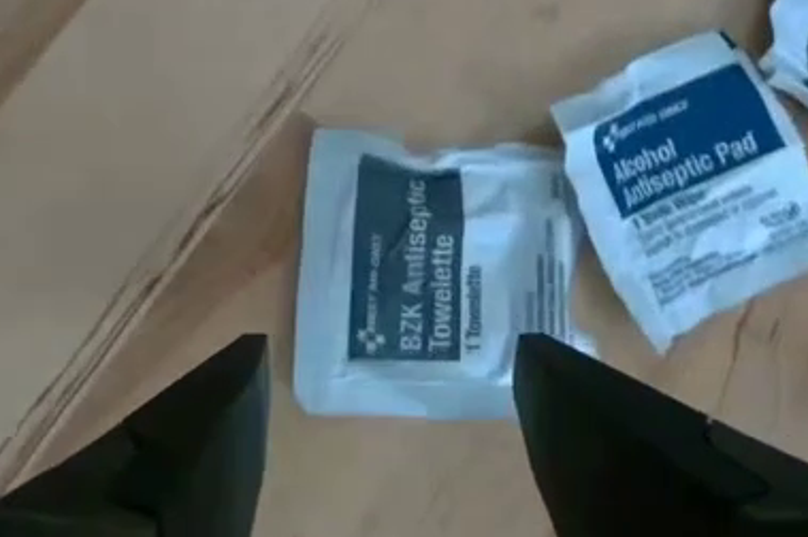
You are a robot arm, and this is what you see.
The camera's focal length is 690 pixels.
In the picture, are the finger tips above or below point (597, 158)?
below
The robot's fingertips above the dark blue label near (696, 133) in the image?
no
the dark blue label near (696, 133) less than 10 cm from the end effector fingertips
yes
